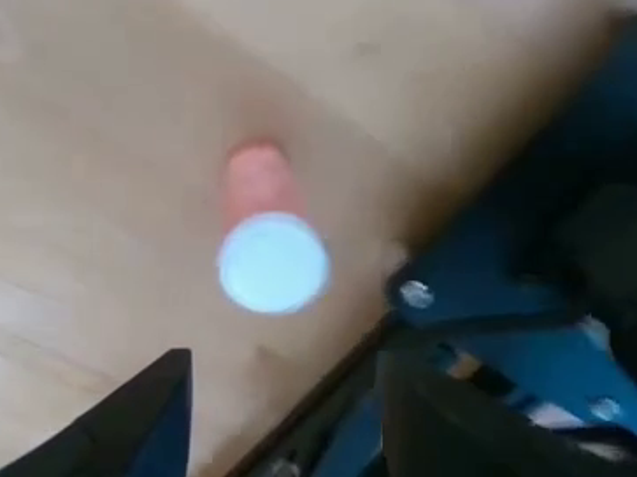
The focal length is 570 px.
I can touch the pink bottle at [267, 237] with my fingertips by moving 0.2 inches left, 0.6 inches up and 1.3 inches forward.
